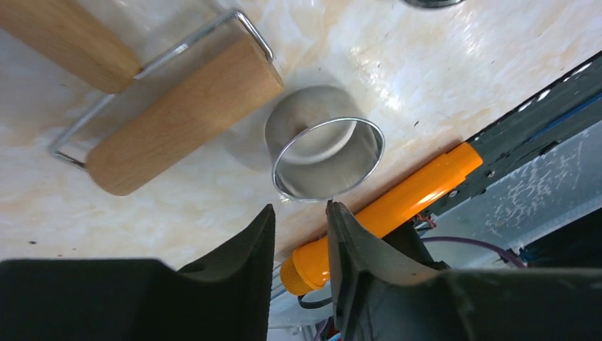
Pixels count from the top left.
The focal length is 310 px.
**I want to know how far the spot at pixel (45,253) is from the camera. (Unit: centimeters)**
Looking through the camera, the spot at pixel (45,253) is about 22.2cm away.

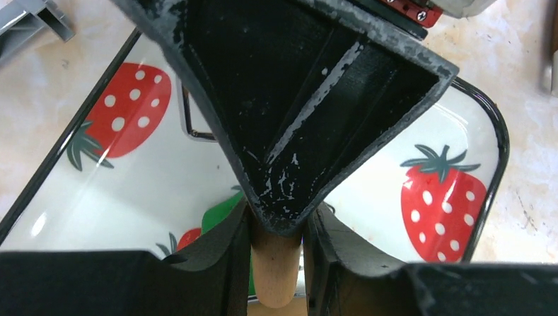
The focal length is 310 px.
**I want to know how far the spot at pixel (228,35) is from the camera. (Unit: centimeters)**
Looking through the camera, the spot at pixel (228,35) is about 7.2cm away.

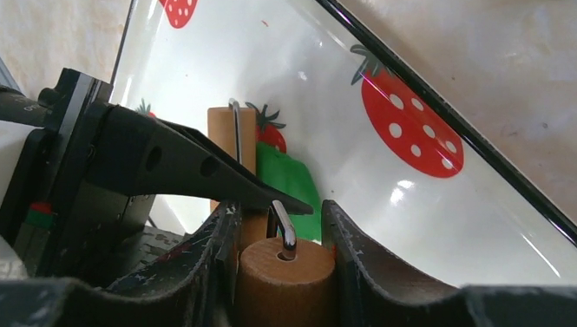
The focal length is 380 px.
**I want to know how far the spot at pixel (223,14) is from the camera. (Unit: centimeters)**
Looking through the camera, the spot at pixel (223,14) is about 25.3cm away.

